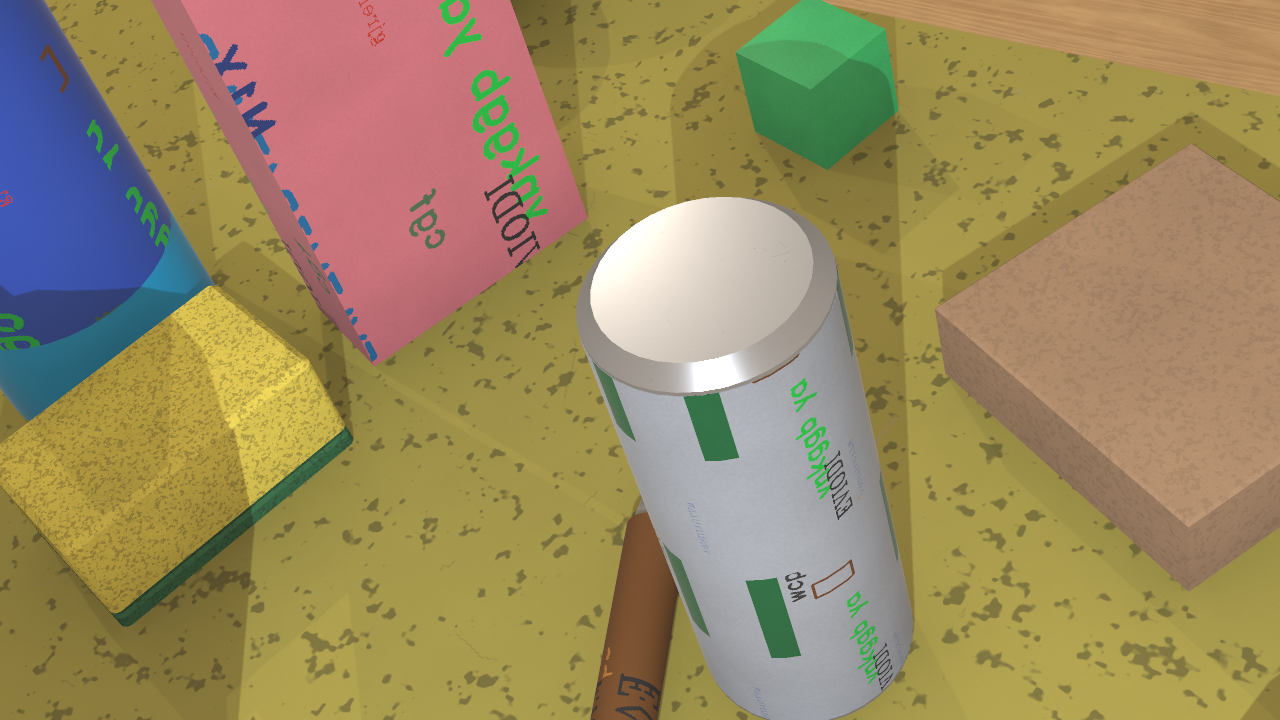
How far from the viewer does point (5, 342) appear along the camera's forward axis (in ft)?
1.712

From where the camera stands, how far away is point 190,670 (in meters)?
0.478

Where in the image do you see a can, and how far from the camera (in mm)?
(753, 450), 340 mm

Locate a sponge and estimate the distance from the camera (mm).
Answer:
(171, 451), 481 mm

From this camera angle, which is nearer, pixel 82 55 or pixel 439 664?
pixel 439 664

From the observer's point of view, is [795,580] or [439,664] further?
[439,664]

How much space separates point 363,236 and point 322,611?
111 millimetres

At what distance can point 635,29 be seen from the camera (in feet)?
2.046

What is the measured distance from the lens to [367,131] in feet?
1.612

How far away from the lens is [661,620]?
1.433 feet

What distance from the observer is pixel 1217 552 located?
41.6 cm

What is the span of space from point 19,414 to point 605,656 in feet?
0.794

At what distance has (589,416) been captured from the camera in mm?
505

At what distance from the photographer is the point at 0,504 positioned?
539 millimetres

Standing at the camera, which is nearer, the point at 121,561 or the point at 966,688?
the point at 966,688

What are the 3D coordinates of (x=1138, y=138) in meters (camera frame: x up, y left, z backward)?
(0.068, -0.152, -0.527)

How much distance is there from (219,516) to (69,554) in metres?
0.045

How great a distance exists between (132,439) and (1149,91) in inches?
12.80

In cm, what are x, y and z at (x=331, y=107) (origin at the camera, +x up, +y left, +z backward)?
(7.0, 8.6, -48.0)
